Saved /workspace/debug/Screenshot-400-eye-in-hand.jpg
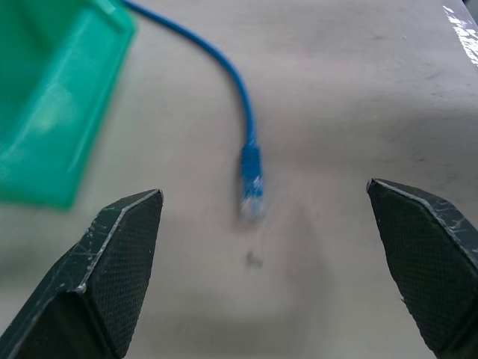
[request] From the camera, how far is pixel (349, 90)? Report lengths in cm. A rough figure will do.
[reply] Pixel (349, 90) sits about 18 centimetres away.
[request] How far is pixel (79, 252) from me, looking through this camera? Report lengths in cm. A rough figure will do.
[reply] Looks like 6 centimetres.
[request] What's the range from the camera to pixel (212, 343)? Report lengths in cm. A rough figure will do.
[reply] Pixel (212, 343) sits about 10 centimetres away.
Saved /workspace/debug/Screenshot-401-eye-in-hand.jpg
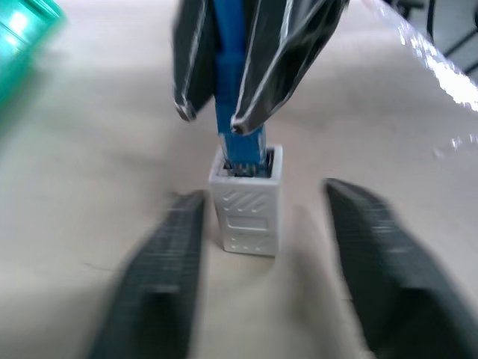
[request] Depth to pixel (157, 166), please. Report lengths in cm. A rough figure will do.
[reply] It's about 13 centimetres away.
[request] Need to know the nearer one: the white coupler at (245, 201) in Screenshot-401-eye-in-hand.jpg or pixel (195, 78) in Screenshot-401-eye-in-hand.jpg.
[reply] Pixel (195, 78) in Screenshot-401-eye-in-hand.jpg is in front.
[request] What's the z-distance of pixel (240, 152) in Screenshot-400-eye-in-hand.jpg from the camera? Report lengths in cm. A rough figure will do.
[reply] 15 centimetres or so.
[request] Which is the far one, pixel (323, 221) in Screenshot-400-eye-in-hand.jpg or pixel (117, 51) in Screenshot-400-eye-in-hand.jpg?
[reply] I think pixel (117, 51) in Screenshot-400-eye-in-hand.jpg.
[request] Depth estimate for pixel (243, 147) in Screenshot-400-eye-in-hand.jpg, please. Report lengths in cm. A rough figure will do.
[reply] Pixel (243, 147) in Screenshot-400-eye-in-hand.jpg sits about 15 centimetres away.
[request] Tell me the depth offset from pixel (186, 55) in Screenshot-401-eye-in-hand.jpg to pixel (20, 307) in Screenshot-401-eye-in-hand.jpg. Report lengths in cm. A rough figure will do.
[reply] Pixel (20, 307) in Screenshot-401-eye-in-hand.jpg is 2 centimetres farther back.
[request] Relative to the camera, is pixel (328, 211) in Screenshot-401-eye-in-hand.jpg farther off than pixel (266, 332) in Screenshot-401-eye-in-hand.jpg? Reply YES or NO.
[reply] YES
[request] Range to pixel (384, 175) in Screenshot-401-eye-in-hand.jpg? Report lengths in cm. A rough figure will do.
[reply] Roughly 13 centimetres from the viewpoint.
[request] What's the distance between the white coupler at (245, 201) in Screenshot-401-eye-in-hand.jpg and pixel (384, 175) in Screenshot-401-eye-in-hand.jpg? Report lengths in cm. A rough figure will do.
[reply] They're about 7 centimetres apart.
